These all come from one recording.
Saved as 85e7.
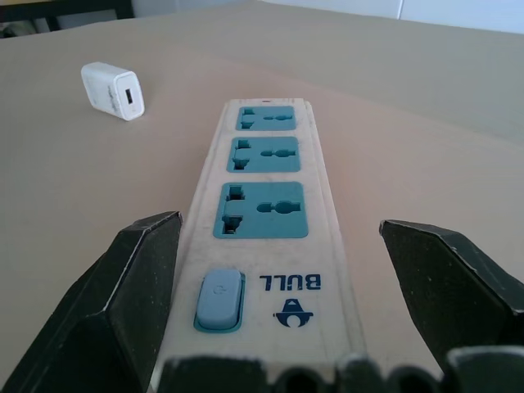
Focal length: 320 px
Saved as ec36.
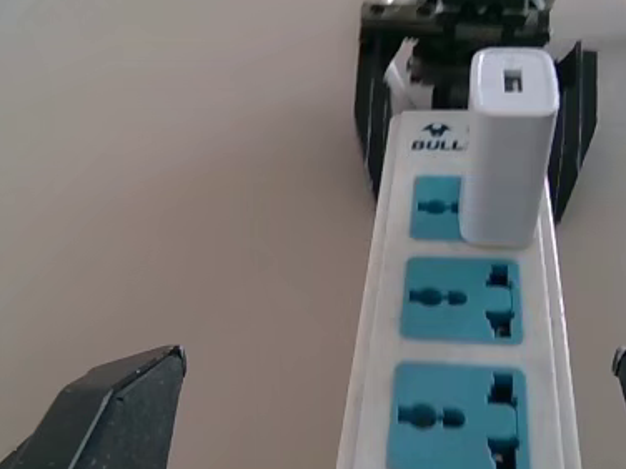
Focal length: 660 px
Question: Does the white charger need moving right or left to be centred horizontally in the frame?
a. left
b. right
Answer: a.

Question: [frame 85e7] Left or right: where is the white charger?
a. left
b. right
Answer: a.

